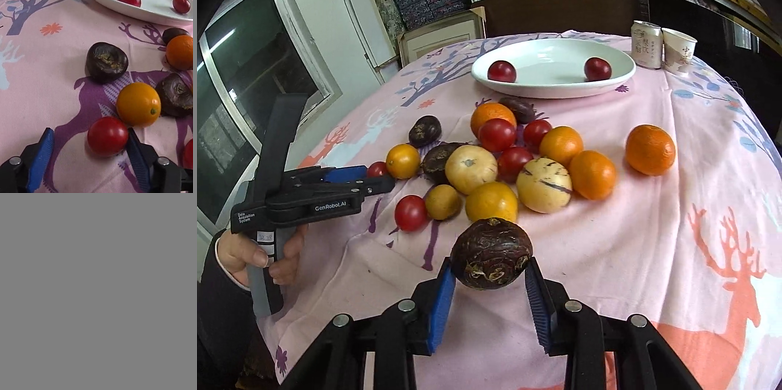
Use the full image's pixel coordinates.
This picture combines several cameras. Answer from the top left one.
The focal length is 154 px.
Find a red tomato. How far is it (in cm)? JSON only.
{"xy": [108, 136], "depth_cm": 10.1}
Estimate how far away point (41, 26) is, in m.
0.206
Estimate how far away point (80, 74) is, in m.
0.159
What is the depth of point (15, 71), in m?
0.159
